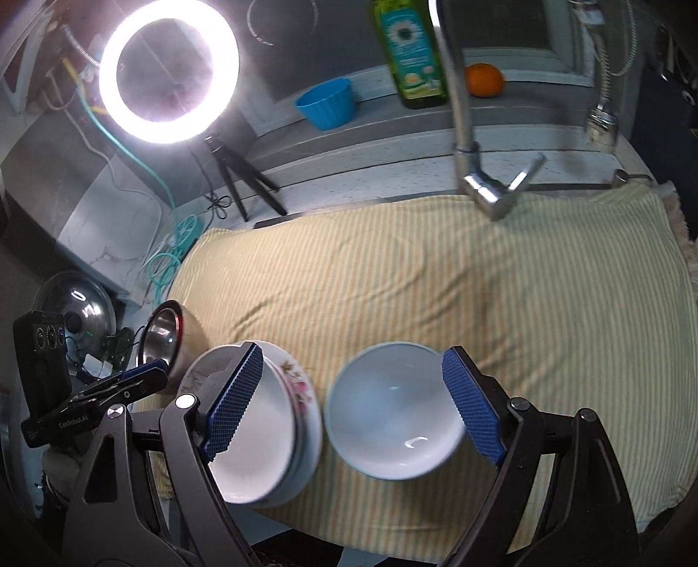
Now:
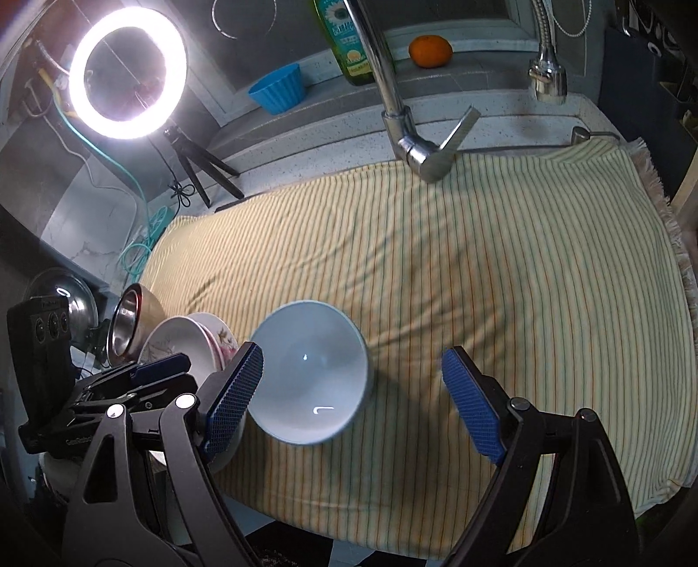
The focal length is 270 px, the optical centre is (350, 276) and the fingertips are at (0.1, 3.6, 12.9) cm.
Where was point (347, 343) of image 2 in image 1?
[428, 379]
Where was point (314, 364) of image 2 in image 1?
[399, 401]
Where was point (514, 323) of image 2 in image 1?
[570, 358]
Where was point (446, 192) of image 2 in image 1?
[510, 231]
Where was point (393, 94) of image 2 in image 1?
[467, 131]
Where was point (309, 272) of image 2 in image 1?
[380, 306]
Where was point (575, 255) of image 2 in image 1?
[617, 296]
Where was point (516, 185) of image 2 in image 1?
[569, 227]
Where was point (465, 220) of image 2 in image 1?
[528, 260]
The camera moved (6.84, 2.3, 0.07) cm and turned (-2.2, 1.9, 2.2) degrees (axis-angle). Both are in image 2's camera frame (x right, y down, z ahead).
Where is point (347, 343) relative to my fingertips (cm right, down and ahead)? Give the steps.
Match in image 1: (428, 379)
Lens distortion: too large to triangulate
Depth ≈ 19.7 cm
Right of the camera = (x - centre x) * depth / focal length = (347 - 350) * 19.7 / 270 = -0.2 cm
Down from the camera = (y - centre y) * depth / focal length = (343 - 276) * 19.7 / 270 = 4.9 cm
From the fingertips = (right, down, depth) - fingertips = (-0.2, 4.9, 19.7) - (0.1, 3.6, 12.9) = (-0.3, 1.3, 6.8) cm
Between the fingers? no
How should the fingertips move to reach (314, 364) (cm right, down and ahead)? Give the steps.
Match in image 1: (399, 401)
Lens distortion: too large to triangulate
Depth ≈ 21.6 cm
Right of the camera ≈ -3.0 cm
Down from the camera ≈ 7.4 cm
From the fingertips = (right, down, depth) - fingertips = (-3.0, 7.4, 21.6) - (0.1, 3.6, 12.9) = (-3.1, 3.8, 8.7) cm
Between the fingers? no
